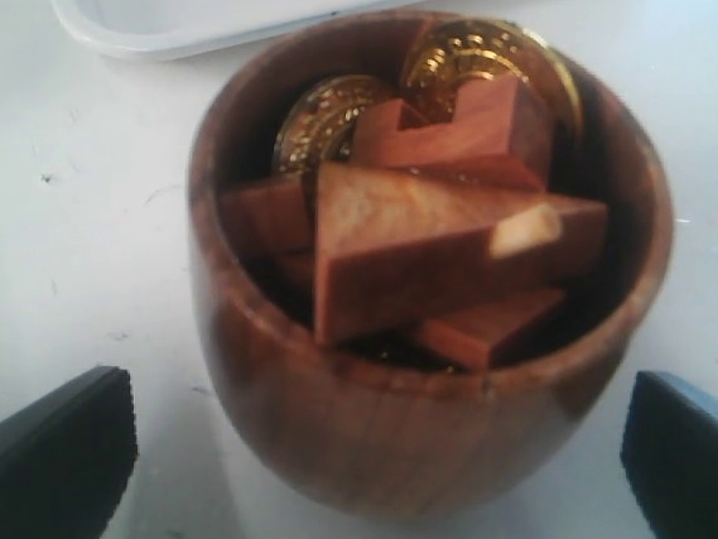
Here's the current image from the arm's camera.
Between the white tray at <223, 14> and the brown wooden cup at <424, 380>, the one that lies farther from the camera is the white tray.
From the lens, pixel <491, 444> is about 0.078 m away.
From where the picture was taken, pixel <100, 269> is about 0.158 m away.
